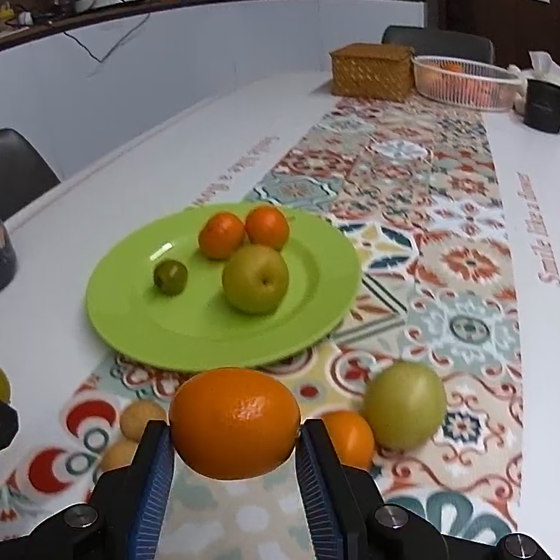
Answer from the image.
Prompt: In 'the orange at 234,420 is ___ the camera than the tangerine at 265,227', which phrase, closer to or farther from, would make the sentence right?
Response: Closer to

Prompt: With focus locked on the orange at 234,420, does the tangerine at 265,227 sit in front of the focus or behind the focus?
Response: Behind the focus

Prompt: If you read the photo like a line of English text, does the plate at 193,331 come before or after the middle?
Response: Before

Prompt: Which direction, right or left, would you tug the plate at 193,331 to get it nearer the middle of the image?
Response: Right

